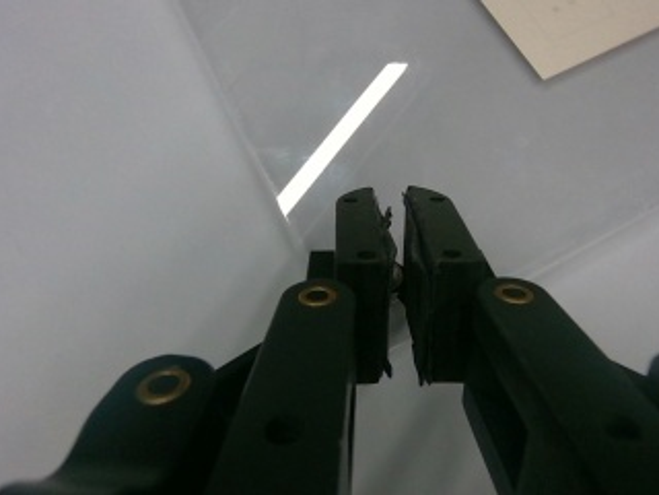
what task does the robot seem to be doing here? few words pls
Unclear, gripper over a clear sheet
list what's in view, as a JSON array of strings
["black gripper", "clear plastic sheet", "beige flat piece", "white surface"]
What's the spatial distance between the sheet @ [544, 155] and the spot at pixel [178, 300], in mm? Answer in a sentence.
The sheet @ [544, 155] and the spot at pixel [178, 300] sit about 109 mm from each other.
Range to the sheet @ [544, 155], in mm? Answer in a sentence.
From the look of it, the sheet @ [544, 155] is 124 mm from the camera.
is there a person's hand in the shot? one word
No
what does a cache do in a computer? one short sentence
It keeps frequently used data close by so it can be accessed faster.
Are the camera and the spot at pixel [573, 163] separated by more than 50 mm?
Yes
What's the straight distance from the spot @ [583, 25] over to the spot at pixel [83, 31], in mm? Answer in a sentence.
The spot at pixel [83, 31] lies at a distance from the spot @ [583, 25] of about 164 mm.
